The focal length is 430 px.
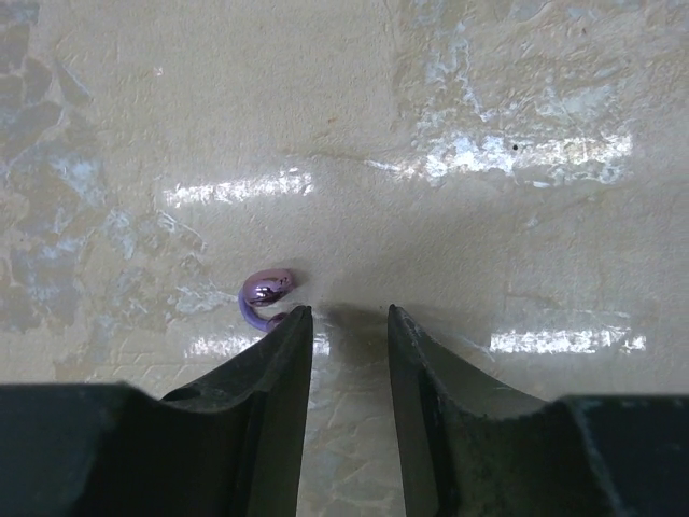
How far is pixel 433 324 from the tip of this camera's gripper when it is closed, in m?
0.03

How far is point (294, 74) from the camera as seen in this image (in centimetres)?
15.4

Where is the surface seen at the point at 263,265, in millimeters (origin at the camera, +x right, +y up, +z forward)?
(-35, 0, 164)

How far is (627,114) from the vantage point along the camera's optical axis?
0.13m

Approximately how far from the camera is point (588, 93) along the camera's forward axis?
0.439 ft

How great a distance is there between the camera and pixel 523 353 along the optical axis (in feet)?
0.48

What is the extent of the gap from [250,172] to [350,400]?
95mm

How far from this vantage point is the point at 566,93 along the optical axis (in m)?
0.14

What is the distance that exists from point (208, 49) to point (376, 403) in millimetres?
149

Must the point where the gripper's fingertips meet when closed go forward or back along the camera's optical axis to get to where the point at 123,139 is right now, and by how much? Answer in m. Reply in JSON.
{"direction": "forward", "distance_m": 0.023}

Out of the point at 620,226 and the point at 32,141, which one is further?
the point at 32,141

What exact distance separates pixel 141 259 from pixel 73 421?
15.9cm

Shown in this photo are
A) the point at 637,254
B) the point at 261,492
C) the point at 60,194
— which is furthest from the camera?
the point at 60,194

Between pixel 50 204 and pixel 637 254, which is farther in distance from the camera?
pixel 50 204

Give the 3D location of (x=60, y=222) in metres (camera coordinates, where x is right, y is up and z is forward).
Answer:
(-0.128, 0.019, 0.184)

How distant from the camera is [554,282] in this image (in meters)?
0.14

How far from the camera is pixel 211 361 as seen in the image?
0.17 m

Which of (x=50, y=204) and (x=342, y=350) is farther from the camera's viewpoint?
(x=50, y=204)

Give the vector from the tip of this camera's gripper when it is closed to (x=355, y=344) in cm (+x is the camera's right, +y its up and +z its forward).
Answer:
(0.2, -1.2, 1.0)

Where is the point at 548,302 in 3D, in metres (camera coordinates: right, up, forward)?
(0.066, -0.013, 0.143)

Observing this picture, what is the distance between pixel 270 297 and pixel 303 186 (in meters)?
0.04

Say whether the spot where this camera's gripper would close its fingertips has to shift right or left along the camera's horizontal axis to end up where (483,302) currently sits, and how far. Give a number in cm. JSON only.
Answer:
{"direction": "right", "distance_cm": 4.7}

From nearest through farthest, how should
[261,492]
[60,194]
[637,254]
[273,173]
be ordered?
[261,492] < [637,254] < [273,173] < [60,194]

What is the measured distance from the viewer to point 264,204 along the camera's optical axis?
0.531ft

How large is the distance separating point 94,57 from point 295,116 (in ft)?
0.30

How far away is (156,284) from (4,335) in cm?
8.8

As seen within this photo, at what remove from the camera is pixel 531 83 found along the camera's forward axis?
5.40 inches
